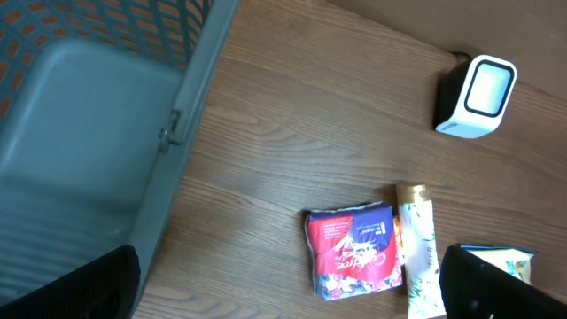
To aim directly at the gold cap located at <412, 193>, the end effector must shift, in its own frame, down.
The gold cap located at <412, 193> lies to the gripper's right.
